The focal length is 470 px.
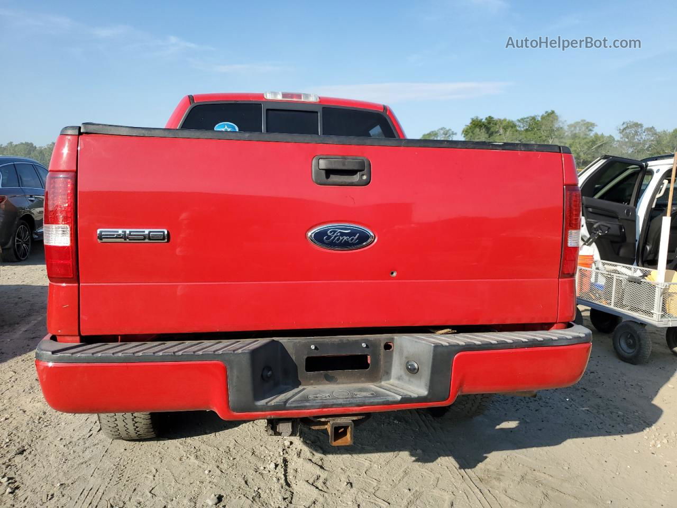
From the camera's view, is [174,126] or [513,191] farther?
[174,126]

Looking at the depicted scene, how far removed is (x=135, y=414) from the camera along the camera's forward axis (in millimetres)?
2719

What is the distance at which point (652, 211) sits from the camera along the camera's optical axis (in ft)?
19.6

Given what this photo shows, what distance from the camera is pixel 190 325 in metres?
2.06

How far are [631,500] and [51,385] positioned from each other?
2966 millimetres

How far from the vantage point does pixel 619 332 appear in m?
5.06

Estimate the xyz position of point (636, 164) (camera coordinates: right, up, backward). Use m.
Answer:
(3.57, 1.07, -5.64)

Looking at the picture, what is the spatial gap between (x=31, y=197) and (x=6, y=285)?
2871 millimetres

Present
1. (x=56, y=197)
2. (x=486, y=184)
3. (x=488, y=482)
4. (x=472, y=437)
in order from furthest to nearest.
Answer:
(x=472, y=437)
(x=488, y=482)
(x=486, y=184)
(x=56, y=197)

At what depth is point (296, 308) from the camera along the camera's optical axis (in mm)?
2129

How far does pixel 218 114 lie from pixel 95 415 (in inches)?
96.8

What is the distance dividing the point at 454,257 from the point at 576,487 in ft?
5.23

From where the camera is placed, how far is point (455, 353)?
2111 mm

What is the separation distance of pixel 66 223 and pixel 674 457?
3.80 m

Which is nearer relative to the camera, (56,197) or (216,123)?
(56,197)

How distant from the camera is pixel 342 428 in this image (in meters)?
2.27

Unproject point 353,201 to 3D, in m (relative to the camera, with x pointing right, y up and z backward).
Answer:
(0.07, 0.23, -2.11)

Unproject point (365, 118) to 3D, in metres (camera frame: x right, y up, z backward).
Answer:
(0.23, 1.16, -4.04)

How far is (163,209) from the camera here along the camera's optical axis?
196 cm

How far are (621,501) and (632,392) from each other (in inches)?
76.0

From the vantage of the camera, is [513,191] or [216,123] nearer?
[513,191]

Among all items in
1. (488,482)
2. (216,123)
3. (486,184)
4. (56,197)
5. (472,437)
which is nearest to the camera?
(56,197)

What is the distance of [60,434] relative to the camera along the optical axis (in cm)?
312
